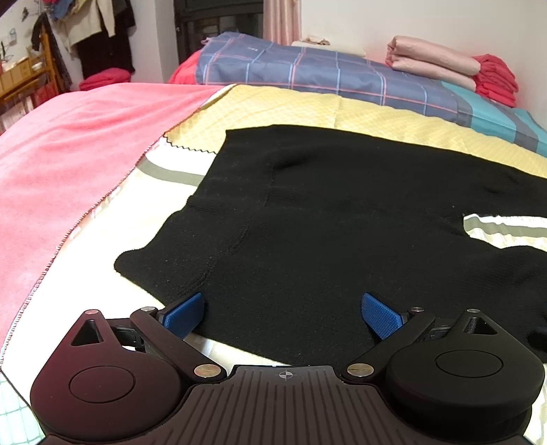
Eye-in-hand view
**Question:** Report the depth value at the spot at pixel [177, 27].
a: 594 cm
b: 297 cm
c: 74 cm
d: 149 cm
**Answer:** d: 149 cm

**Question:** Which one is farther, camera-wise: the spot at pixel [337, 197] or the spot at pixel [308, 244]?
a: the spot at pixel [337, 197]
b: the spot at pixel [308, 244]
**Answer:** a: the spot at pixel [337, 197]

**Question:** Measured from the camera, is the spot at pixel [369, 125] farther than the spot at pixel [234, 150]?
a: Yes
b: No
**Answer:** a: Yes

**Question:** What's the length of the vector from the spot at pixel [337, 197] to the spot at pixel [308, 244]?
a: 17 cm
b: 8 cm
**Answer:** b: 8 cm

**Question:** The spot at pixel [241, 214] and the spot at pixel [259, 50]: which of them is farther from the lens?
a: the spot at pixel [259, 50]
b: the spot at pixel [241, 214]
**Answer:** a: the spot at pixel [259, 50]

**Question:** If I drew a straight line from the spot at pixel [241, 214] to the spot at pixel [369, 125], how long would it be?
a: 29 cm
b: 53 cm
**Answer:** a: 29 cm

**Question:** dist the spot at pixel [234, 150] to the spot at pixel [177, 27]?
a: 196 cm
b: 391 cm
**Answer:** a: 196 cm

